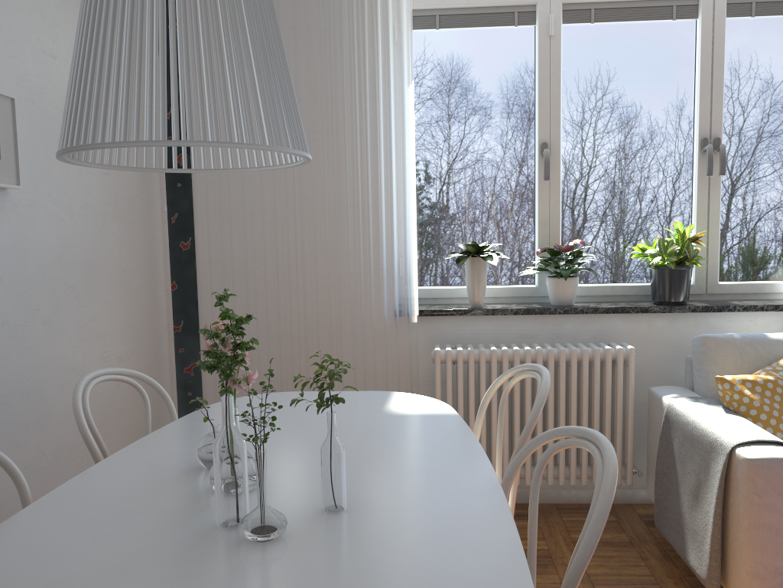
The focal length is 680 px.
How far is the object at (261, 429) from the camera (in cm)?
113.6
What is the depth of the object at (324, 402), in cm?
126.4
